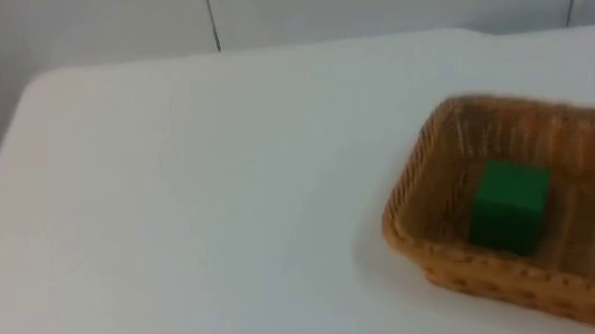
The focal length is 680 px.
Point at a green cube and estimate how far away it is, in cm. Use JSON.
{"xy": [510, 205], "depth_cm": 48.4}
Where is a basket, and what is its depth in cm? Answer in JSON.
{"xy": [510, 290], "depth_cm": 47.5}
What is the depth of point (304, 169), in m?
0.619
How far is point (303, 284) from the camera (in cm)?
52.5
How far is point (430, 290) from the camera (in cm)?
51.3
